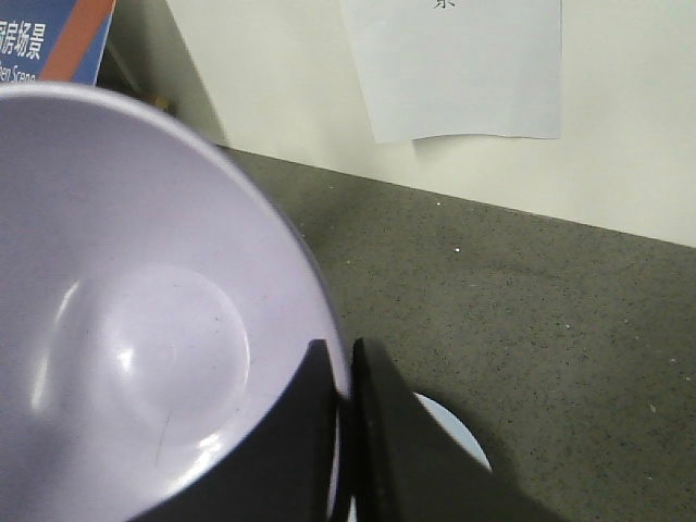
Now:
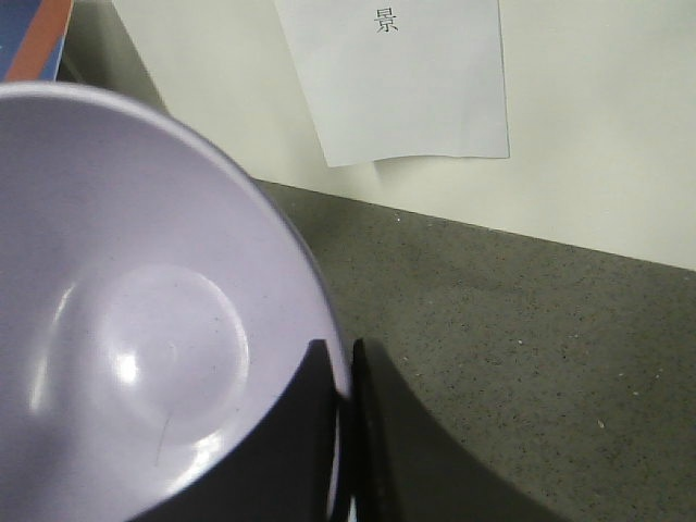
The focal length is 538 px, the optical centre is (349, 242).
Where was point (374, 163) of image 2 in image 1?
[416, 146]
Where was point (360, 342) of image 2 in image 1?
on the gripper
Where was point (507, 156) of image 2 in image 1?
[557, 136]
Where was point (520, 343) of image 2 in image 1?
[567, 326]
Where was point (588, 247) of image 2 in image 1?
[637, 233]
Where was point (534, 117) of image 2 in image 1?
[590, 98]
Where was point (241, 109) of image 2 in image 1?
[282, 90]
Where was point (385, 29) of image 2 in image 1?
[442, 6]
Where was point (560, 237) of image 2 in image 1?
[608, 223]
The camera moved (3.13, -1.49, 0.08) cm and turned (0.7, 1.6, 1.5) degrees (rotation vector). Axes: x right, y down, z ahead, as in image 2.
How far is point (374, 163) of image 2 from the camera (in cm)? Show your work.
In image 1: (416, 146)
Lens distortion: small
With the camera's turn undone = (416, 146) rotated by (-0.7, -1.6, -1.5) degrees = (398, 152)
Shift in x = 398 - 374 = 24 px
Pixels from centre = 398 - 349 = 49 px
Depth = (focal length * move right - pixels from centre * move ahead) / shift = (538 * 3.13 - 49 * 0.08) / 24 = (1683.94 - 3.92) / 24 = 1680.02 / 24 = 70.0 cm
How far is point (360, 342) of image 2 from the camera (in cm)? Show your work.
In image 1: it moves with the camera, so can't triangulate
Depth by eye ~ 11.4 cm
